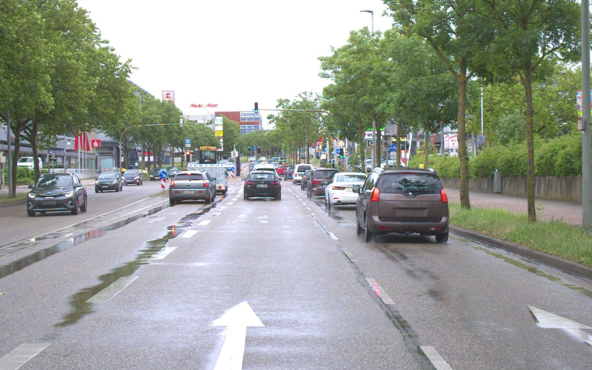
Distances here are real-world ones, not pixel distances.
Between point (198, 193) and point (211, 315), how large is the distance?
37.4 m

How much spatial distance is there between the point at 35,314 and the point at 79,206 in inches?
1119

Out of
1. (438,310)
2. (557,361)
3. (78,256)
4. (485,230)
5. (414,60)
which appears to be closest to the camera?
(557,361)

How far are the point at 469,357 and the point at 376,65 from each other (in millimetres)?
39458

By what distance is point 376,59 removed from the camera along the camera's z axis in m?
48.7

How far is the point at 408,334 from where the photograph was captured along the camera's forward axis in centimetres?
1052

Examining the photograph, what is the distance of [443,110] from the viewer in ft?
133

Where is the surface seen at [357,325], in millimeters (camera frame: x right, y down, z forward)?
(631, 1427, 11302)

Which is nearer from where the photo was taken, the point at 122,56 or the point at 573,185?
the point at 573,185

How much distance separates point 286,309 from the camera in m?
12.1

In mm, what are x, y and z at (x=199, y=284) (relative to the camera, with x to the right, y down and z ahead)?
(-1283, 1320, 14678)

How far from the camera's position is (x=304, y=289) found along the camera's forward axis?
1432 centimetres

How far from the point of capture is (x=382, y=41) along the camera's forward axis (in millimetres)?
55989

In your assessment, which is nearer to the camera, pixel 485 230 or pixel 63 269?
pixel 63 269

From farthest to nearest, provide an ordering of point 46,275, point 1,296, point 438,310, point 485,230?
1. point 485,230
2. point 46,275
3. point 1,296
4. point 438,310

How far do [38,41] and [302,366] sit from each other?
36.4 meters

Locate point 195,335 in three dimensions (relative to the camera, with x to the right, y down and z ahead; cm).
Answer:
(-94, 139, 1030)

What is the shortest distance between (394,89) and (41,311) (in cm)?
3761

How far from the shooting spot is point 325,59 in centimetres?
5547

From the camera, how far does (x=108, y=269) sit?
16885 millimetres

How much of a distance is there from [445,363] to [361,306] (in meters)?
3.74

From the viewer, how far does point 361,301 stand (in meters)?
13.1

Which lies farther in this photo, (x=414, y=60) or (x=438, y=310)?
(x=414, y=60)
